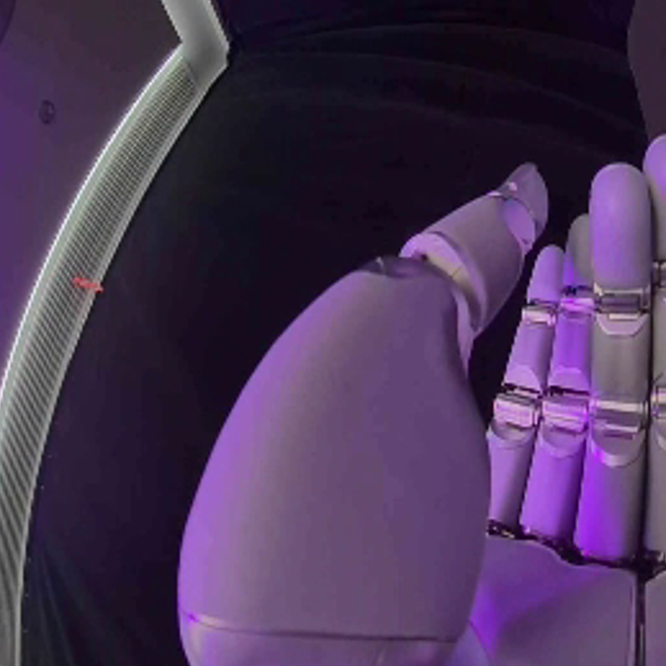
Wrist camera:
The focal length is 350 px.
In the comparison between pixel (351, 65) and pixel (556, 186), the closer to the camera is pixel (556, 186).
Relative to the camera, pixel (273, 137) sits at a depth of 43.2 in.
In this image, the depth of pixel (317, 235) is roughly 33.9 in.
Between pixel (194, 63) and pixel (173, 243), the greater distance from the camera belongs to pixel (194, 63).
